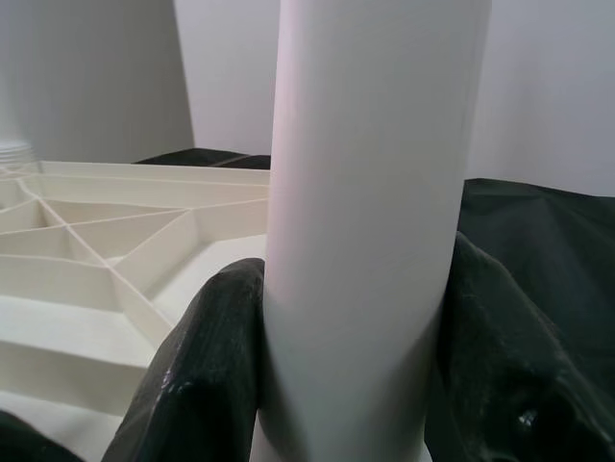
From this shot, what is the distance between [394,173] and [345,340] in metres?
0.03

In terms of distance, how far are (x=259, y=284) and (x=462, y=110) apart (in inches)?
1.87

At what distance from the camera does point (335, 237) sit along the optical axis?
6.2 centimetres

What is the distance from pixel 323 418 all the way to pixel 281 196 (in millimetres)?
40

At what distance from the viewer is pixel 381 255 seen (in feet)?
0.20

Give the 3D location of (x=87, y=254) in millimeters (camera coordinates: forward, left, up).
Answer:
(293, 168, -21)

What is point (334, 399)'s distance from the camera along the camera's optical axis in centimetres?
6.7

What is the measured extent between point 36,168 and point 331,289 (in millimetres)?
516

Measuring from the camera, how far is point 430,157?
0.201 ft

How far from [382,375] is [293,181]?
0.04 metres

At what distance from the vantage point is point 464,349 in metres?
0.06

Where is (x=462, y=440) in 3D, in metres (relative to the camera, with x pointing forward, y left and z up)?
(0.064, -0.025, -0.035)

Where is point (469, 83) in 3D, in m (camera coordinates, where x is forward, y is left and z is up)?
(0.061, -0.026, 0.023)

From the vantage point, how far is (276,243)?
69 millimetres

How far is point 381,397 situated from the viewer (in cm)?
6.8

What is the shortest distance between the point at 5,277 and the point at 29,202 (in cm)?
14.5

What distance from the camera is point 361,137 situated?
0.197ft

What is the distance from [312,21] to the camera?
0.198 ft
